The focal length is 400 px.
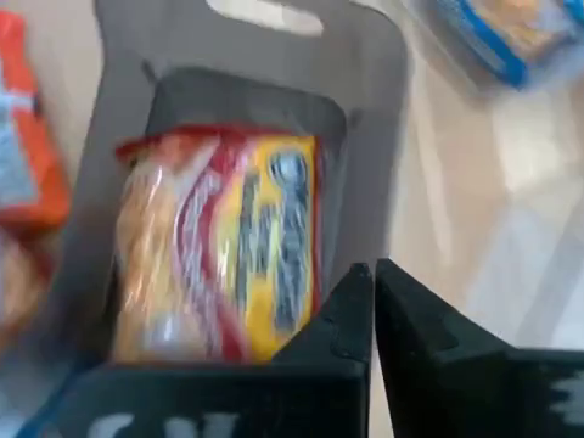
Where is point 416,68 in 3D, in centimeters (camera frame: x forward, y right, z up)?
(26.7, 8.7, 10.5)

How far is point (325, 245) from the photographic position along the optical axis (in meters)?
0.249

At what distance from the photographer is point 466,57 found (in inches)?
10.69

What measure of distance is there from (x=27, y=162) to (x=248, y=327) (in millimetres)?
140

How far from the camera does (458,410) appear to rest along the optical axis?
0.049 metres

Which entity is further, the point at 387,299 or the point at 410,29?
the point at 410,29

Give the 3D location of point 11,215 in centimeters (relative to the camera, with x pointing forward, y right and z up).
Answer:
(19.7, -13.0, 0.1)

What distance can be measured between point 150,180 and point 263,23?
5.11 inches

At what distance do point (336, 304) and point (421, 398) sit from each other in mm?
24

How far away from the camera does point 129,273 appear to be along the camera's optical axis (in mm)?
196

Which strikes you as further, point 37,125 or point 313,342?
point 37,125

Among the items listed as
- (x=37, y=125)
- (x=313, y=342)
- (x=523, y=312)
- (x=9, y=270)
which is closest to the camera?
(x=313, y=342)

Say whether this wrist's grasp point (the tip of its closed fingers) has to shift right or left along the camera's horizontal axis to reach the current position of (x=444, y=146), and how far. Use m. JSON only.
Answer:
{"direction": "right", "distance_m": 0.085}

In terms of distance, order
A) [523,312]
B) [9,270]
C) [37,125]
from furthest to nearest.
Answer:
[523,312]
[37,125]
[9,270]

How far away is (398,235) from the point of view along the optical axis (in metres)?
0.256

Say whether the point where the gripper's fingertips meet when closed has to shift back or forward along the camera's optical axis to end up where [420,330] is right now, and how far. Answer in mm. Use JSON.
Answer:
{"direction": "back", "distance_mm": 41}

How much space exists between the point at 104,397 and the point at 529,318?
11.59 inches

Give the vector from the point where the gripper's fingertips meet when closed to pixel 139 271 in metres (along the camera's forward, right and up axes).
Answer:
(0.086, -0.093, -0.007)

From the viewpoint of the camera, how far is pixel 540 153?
27.3 cm

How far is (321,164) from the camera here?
242 mm

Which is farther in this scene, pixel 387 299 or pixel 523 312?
pixel 523 312

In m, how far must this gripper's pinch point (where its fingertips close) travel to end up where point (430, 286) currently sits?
0.166

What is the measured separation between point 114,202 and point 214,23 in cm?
12.7

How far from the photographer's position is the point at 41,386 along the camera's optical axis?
0.654 feet

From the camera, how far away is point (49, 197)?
21.4 cm

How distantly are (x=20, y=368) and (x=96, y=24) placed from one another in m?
0.192

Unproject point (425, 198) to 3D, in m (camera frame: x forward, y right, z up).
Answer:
(0.260, 0.090, 0.014)
